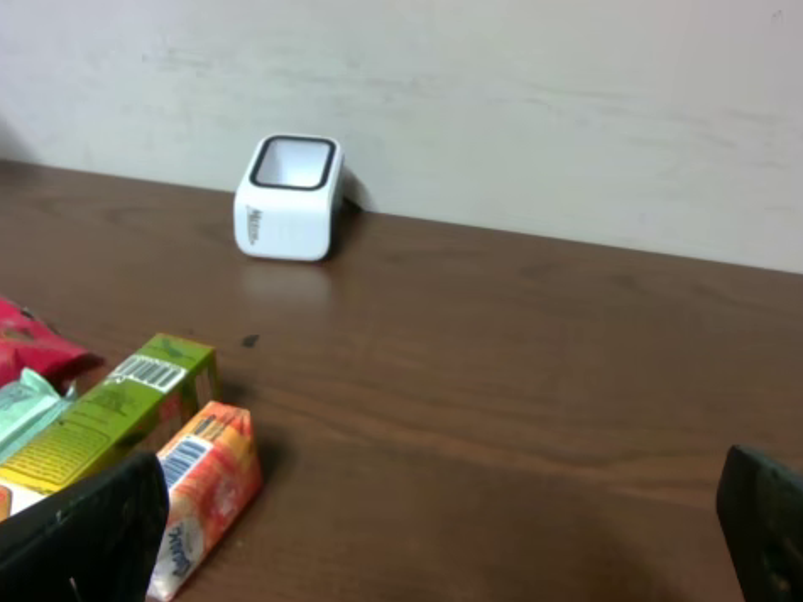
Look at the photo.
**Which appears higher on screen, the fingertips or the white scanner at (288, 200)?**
The white scanner at (288, 200).

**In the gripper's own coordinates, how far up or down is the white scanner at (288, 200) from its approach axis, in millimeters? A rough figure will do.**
51 mm down.

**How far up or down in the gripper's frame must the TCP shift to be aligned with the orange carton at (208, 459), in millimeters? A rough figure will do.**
92 mm down.

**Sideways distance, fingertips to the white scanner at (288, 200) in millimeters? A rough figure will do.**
132 mm to the left.

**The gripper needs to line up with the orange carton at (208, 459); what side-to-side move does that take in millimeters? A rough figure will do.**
100 mm to the left.

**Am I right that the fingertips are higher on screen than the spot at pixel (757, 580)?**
Yes.

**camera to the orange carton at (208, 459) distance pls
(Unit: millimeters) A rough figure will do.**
239 mm.

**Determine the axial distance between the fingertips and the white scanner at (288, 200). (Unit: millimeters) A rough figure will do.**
405 mm.

